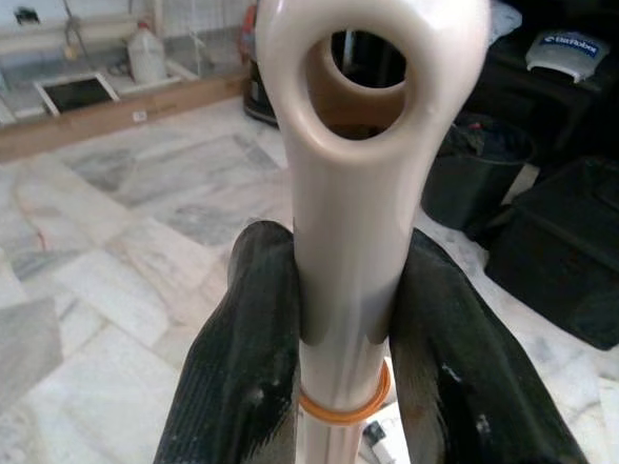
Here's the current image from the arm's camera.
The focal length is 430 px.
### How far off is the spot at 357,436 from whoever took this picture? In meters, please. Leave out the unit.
0.130

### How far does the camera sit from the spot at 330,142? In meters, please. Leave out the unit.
0.060

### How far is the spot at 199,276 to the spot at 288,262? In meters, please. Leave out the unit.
1.011

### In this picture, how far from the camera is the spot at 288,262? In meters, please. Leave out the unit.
0.079

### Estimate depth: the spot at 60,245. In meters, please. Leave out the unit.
1.085

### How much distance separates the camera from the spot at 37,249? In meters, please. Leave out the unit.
1.066

